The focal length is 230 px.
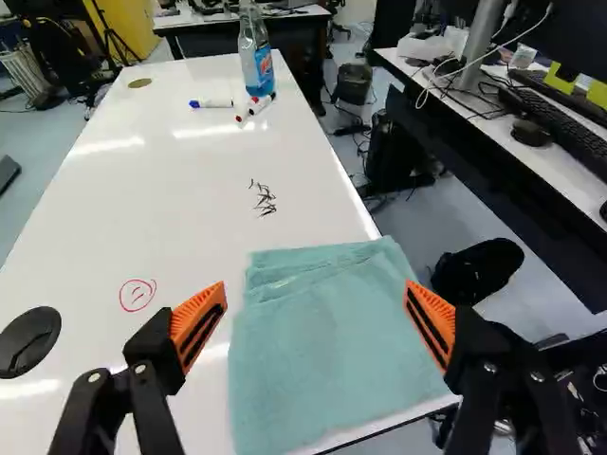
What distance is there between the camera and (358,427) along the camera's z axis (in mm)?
220

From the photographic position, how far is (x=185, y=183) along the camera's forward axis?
17.43 inches

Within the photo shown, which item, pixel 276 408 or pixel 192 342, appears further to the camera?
pixel 276 408

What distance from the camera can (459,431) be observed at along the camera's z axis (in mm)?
80

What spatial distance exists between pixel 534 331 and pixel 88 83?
161.61 inches

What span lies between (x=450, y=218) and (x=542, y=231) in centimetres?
97.9

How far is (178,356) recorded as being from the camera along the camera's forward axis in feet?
0.390

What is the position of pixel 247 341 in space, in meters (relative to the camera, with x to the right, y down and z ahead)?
(-0.073, 0.116, 0.251)

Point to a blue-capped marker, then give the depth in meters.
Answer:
[211, 102], 0.632 meters

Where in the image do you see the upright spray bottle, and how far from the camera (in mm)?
(255,57), 593 mm

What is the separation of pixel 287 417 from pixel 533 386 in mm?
200

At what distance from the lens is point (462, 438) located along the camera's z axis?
7.8 cm

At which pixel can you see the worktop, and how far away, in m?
(179, 190), 0.431 m

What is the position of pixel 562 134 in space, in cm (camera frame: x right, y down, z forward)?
(56.9, -23.6, 49.5)

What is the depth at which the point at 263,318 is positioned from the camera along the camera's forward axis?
0.875ft

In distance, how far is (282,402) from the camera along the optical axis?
0.722 feet

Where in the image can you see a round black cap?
[29, 342]

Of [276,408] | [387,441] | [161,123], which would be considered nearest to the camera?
[276,408]

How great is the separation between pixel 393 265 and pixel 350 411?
0.550ft

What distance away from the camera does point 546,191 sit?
45.0 centimetres

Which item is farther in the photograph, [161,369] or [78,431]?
[161,369]
